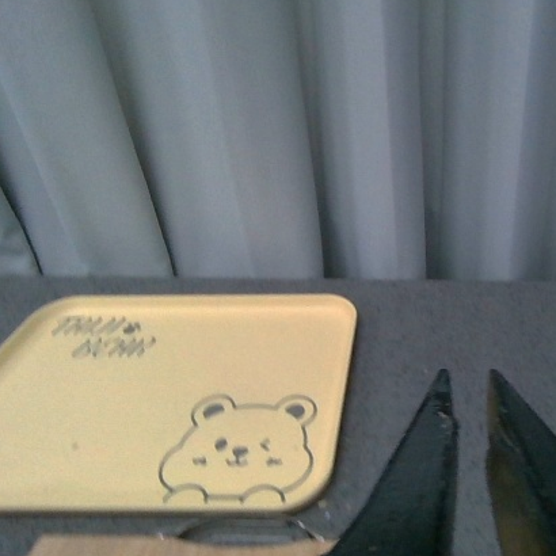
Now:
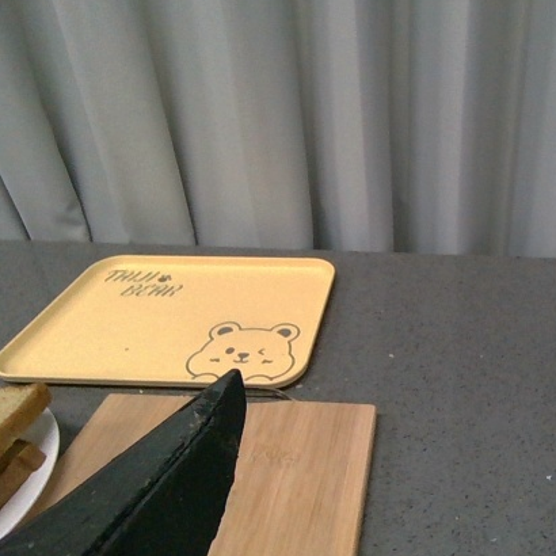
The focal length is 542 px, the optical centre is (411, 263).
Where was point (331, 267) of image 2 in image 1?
[351, 306]
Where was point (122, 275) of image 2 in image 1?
[76, 325]
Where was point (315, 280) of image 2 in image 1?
[331, 325]
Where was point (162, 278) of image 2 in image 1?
[128, 328]
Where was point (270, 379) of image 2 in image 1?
[280, 493]
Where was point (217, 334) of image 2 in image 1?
[203, 416]
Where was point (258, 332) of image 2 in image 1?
[259, 412]
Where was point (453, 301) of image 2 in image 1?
[517, 352]
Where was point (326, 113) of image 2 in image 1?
[338, 103]
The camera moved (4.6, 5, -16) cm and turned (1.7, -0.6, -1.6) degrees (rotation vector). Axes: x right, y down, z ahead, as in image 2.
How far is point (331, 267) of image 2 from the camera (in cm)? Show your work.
Same point in image 1: (351, 306)
Lens distortion: small
Without the rotation = (351, 306) rotated by (-1.7, 0.6, 1.6) degrees = (355, 321)
Parallax in y = 321 - 267 = 54 px
Pixels from centre = 321 - 263 = 58 px
Depth = (focal length * move down - pixels from centre * move ahead) / parallax = (542 * 5 - 58 * (-16)) / 54 = (2710 - (-928)) / 54 = 3638 / 54 = 67.4 cm
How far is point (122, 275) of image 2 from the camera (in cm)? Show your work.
Same point in image 1: (76, 325)
Lens distortion: small
Without the rotation = (76, 325) rotated by (-1.7, 0.6, 1.6) degrees = (81, 332)
Parallax in y = 332 - 275 = 57 px
Pixels from centre = 332 - 263 = 69 px
Depth = (focal length * move down - pixels from centre * move ahead) / parallax = (542 * 5 - 69 * (-16)) / 57 = (2710 - (-1104)) / 57 = 3814 / 57 = 66.9 cm
